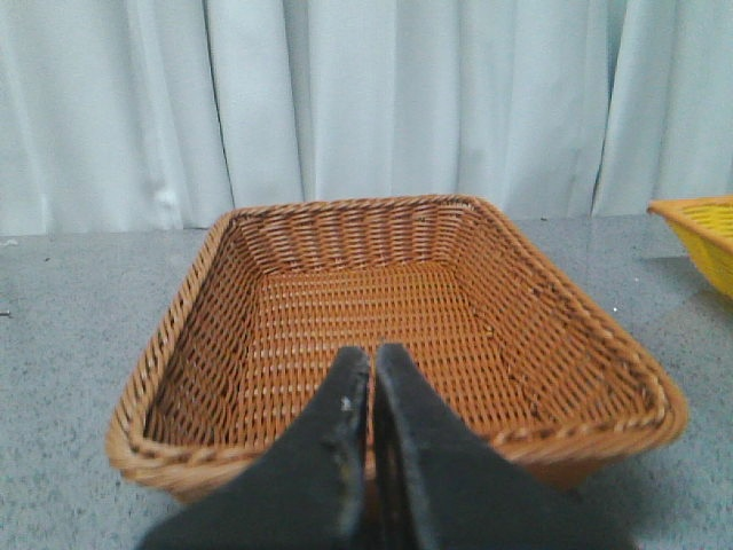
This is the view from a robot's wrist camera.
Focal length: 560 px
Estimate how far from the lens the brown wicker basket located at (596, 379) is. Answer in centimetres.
28.7cm
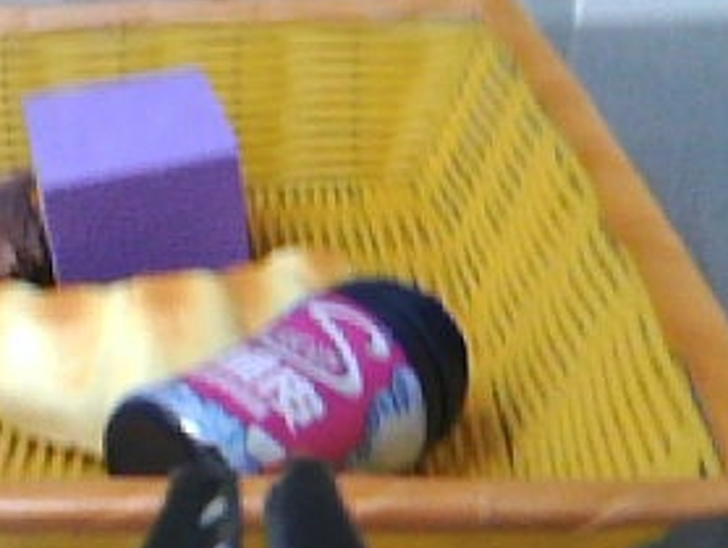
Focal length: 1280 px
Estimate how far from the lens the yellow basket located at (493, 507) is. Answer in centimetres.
22.1cm
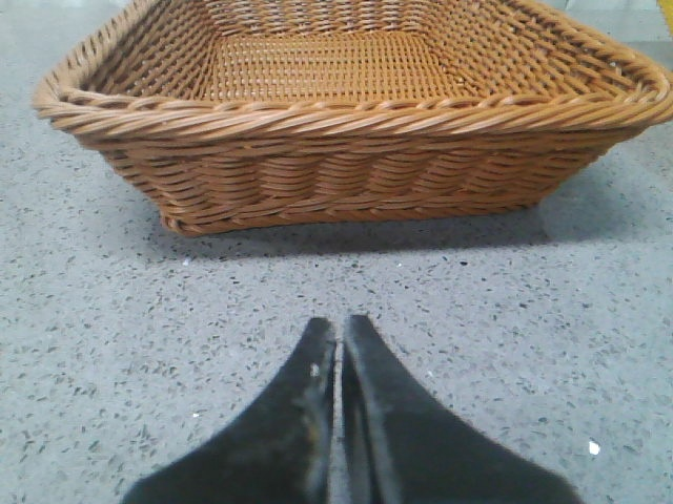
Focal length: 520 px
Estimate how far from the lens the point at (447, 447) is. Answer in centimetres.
6.2cm
